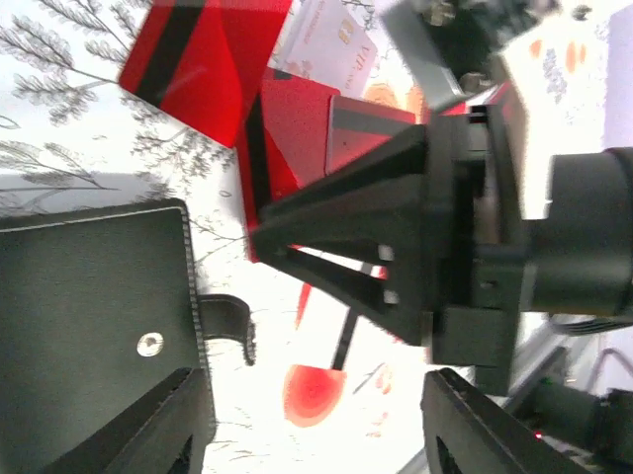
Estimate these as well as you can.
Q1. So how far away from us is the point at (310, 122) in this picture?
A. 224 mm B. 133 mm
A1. A.

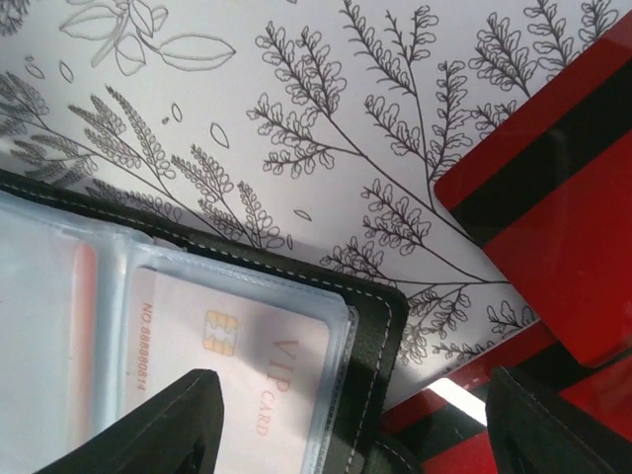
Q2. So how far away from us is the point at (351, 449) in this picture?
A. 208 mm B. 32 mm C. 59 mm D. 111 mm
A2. D.

